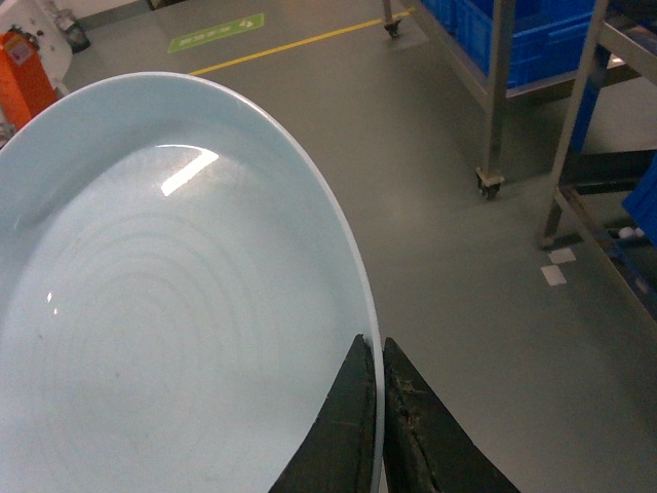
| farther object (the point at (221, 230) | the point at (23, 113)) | point at (23, 113) |
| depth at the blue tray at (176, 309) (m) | 0.131 |
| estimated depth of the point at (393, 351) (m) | 0.087 |
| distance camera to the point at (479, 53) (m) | 1.260 |
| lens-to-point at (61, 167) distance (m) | 0.148 |
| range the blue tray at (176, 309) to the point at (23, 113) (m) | 1.333 |
